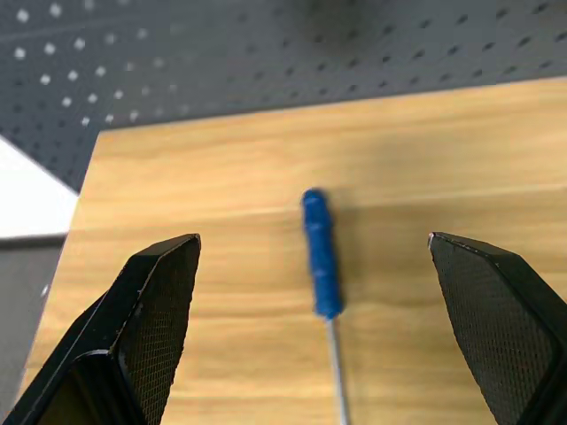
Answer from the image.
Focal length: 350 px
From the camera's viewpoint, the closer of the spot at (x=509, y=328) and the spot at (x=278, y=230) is the spot at (x=509, y=328).
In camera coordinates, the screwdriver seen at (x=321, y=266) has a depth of 223 millimetres.
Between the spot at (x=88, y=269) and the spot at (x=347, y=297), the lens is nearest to the spot at (x=347, y=297).
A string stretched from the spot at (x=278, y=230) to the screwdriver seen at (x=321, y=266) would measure 47 millimetres.
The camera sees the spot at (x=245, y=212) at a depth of 267 millimetres.
